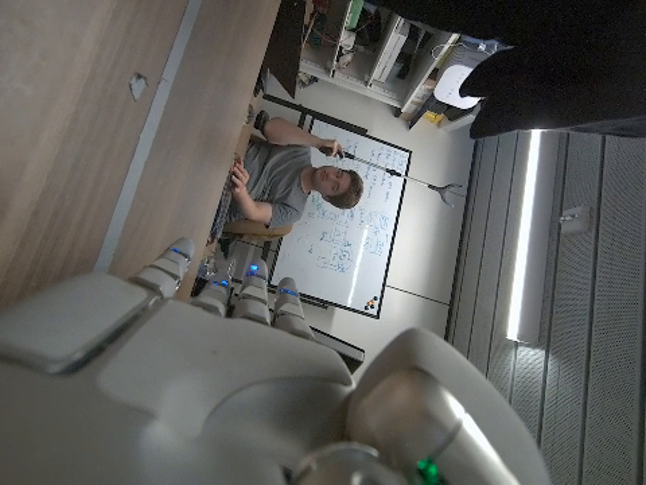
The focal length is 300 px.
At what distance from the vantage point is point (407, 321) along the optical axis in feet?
7.179

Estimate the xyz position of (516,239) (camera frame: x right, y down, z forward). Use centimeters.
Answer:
(113.8, -1.6, 180.4)

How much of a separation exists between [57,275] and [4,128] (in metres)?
0.082

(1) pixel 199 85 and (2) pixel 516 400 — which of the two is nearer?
(1) pixel 199 85

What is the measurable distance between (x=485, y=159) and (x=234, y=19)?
8.102 feet

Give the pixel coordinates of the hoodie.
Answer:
(617, 61)

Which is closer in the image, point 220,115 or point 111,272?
point 111,272

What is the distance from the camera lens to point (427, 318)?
222.2cm

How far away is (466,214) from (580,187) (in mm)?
863

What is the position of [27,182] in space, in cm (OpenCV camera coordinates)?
(-13.7, -2.5, 13.4)

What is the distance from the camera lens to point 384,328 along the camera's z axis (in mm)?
2141

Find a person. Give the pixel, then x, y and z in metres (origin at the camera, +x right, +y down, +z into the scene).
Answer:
(285,175), at (-0.174, -0.286, 1.389)

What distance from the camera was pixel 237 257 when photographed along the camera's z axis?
1.828m

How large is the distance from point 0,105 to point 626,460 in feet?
5.746

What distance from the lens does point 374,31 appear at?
2.364 m

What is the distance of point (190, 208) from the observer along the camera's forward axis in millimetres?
362

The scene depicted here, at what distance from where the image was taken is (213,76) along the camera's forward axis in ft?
1.066

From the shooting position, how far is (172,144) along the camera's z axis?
0.270 meters
